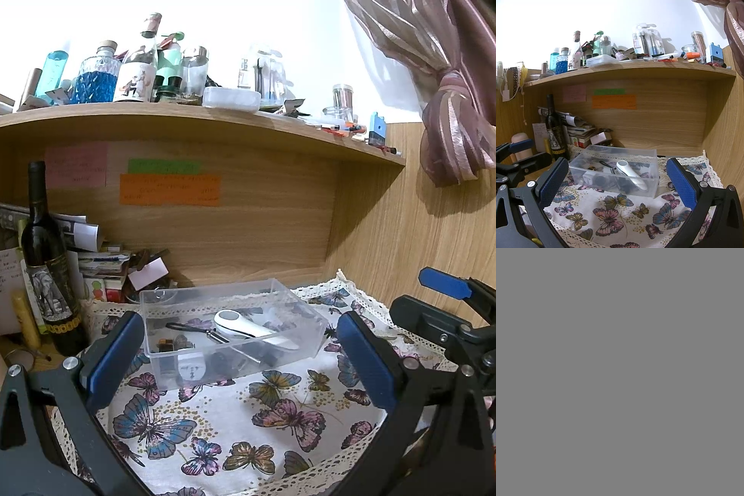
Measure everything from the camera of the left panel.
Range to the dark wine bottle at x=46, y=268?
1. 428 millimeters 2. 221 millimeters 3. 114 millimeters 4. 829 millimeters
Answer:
2
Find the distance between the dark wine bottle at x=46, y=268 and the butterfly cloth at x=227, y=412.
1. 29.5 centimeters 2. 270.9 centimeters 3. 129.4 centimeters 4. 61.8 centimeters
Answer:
1
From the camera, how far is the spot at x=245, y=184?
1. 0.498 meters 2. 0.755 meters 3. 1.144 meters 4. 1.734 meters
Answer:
1
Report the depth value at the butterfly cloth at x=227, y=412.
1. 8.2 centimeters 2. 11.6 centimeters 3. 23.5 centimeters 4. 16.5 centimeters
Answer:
3
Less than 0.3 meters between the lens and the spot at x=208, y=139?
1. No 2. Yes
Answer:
1
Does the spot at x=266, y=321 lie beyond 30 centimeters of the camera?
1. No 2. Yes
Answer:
2
